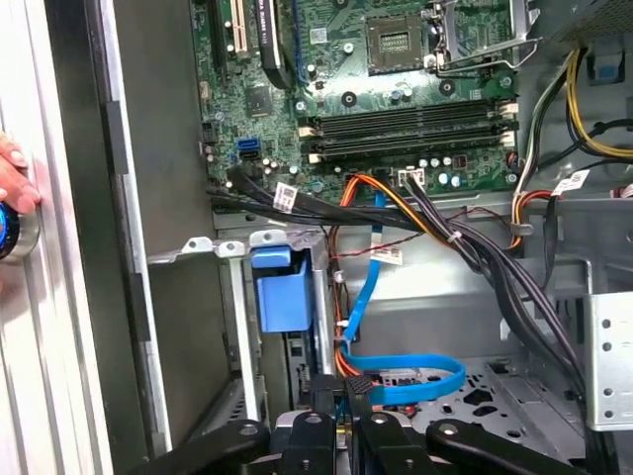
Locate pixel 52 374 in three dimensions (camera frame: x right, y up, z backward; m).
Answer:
(-0.255, -0.129, -0.379)

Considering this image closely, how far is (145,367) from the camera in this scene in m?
0.181

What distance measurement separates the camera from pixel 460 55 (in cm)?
29.0

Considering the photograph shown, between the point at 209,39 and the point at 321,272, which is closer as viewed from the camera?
the point at 321,272

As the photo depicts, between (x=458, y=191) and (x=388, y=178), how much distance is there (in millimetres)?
58

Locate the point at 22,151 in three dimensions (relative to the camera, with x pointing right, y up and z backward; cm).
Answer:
(-27.0, 8.3, -35.9)

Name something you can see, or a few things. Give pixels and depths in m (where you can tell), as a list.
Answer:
- motherboard [396,89]: 0.302 m
- looped blue data cable [417,393]

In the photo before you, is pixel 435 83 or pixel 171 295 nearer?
pixel 171 295

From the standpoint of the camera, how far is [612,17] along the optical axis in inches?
9.08

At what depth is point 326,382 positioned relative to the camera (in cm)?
15.5

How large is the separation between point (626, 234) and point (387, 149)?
152 mm

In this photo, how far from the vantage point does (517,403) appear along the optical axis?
0.257m

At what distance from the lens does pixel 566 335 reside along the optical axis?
0.208m

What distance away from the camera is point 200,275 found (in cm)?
29.9

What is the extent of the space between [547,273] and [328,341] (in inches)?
5.62

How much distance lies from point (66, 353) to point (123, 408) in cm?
25.1

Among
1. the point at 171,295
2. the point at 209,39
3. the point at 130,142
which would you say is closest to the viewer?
the point at 130,142

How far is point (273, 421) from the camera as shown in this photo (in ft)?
0.634
